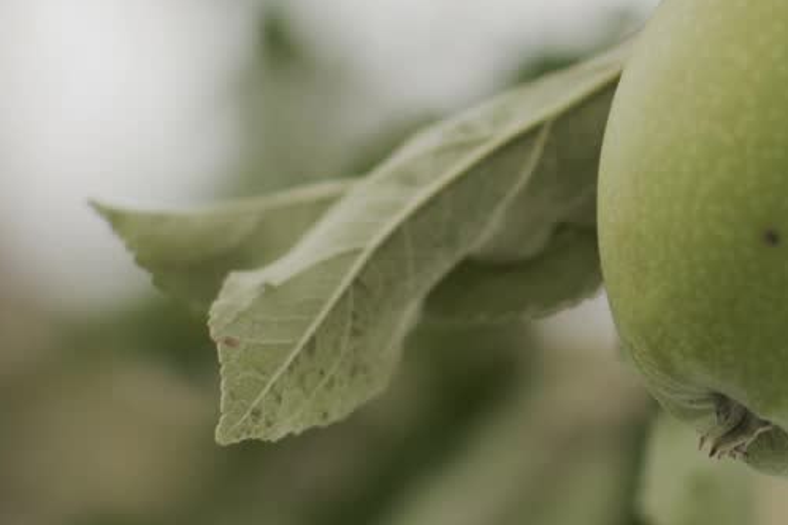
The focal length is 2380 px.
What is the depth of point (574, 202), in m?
0.320
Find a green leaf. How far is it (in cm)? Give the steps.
Position in the image: (403, 249)
Opposite edges: (221, 406), (619, 65)
Apparent span = √((619 - 221)² + (406 - 65)²) = 524 px
Actual span ≈ 6.7 cm
Depth = focal length × actual span / apparent span = 2380 × 6.7 / 524 = 30.4 cm
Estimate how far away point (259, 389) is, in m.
0.287
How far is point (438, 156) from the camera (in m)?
0.315
